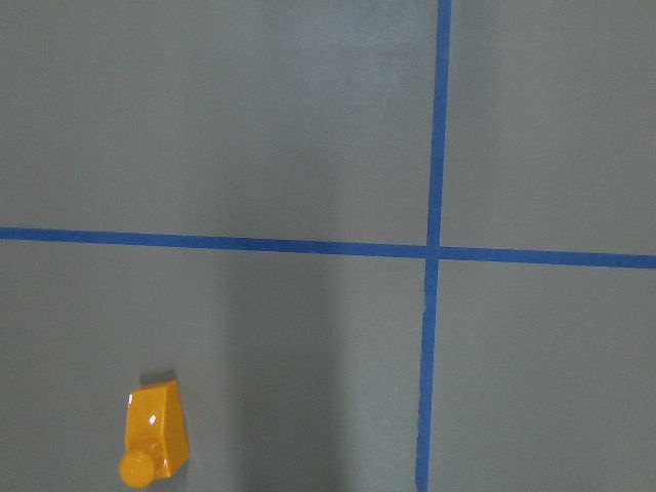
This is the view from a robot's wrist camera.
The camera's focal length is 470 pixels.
(1) How far does the camera sit from the spot at column 562, row 301, in cm? No need to be exact.
Solution: 36
(2) Give the depth of the spot at column 532, row 446 relative to the camera. I need it in cm. No need to be exact.
Solution: 36
(3) the depth at the spot at column 162, row 466, in cm? No need to be exact.
Solution: 34
(4) What distance separates the spot at column 197, row 334 from the camera, in cm? No need to be exact.
Solution: 38
(5) Say the depth of the spot at column 590, row 268. I need it in cm. No need to be exact.
Solution: 35
